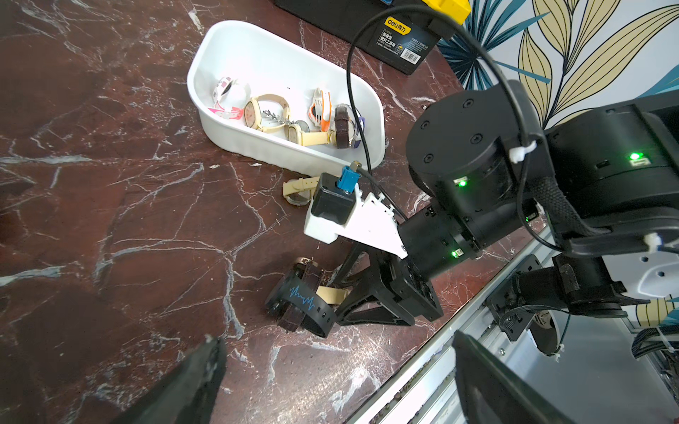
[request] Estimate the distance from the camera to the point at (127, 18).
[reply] 314 millimetres
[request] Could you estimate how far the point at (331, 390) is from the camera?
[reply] 255 millimetres
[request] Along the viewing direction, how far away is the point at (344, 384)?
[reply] 263 millimetres
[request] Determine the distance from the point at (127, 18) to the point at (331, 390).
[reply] 505 millimetres
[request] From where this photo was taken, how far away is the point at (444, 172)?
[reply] 140 millimetres
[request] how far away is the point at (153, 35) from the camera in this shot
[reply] 321 millimetres
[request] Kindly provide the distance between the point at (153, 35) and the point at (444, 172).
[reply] 415 millimetres
